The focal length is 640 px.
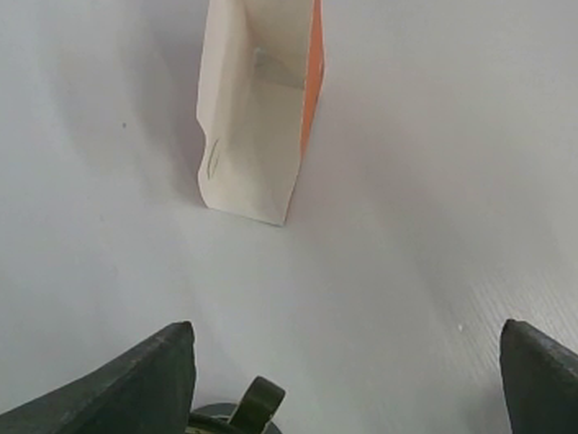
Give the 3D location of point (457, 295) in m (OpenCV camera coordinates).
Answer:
(0.120, 0.056, 0.442)

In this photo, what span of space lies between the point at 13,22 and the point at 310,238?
0.266 metres

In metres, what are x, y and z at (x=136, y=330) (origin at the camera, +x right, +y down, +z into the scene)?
(-0.102, 0.077, 0.439)

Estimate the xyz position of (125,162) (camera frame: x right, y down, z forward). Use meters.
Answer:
(-0.114, -0.037, 0.466)

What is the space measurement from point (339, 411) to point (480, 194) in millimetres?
186

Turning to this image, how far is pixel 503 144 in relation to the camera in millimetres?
468

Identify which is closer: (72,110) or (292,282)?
(292,282)

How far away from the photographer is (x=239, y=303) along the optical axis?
442 millimetres

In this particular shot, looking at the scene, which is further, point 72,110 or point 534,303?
point 72,110

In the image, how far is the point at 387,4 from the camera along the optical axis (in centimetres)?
49.5

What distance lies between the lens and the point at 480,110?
1.557ft

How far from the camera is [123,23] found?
1.612 ft

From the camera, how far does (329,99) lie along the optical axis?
47.7cm

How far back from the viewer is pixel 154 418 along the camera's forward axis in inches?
4.74

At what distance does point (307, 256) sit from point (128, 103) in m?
0.168

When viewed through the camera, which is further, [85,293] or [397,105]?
[397,105]

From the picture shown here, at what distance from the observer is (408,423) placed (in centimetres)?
42.2

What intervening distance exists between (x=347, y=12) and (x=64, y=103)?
0.714ft

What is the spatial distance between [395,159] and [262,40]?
0.408 ft

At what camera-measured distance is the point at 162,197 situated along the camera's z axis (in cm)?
46.0
